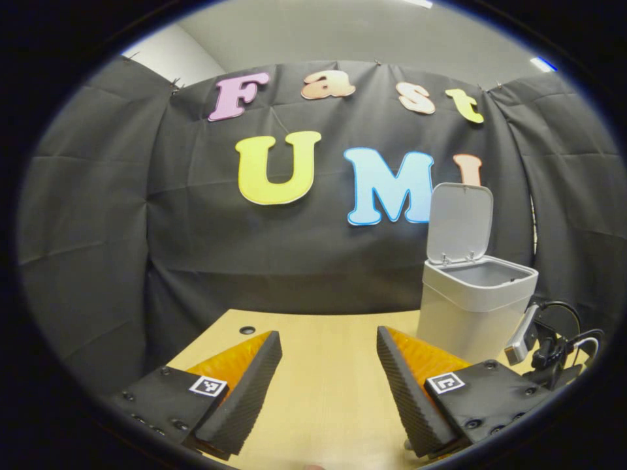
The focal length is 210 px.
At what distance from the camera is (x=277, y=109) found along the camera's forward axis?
0.739m

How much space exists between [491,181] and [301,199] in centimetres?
90.6

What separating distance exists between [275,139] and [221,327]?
85.1 centimetres

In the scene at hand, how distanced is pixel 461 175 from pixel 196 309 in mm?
1401

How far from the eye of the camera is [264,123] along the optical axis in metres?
0.745

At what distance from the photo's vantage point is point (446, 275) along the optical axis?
1.109ft

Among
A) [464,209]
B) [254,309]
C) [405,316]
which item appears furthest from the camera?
[254,309]

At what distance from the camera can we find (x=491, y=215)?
42.4 centimetres

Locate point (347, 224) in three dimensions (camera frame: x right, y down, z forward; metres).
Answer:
(0.125, -0.045, 0.757)

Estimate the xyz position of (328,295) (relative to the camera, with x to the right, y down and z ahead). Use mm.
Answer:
(56, 266, 779)

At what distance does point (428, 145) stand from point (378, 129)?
0.757 ft

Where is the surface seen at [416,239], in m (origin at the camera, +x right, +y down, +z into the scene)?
(0.397, 0.017, 0.738)

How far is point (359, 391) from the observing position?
1.119ft

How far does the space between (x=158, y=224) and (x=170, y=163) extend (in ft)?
1.106

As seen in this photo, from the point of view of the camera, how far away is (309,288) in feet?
2.562

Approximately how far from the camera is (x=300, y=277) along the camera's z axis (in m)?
0.780

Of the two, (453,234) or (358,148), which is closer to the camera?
(453,234)

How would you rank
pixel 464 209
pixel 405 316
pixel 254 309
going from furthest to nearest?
pixel 254 309
pixel 405 316
pixel 464 209

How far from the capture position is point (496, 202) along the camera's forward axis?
0.699 metres

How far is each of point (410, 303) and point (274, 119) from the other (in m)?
1.045

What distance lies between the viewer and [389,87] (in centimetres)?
70.7

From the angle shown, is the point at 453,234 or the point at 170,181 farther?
the point at 170,181

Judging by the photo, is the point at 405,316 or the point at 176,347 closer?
the point at 405,316
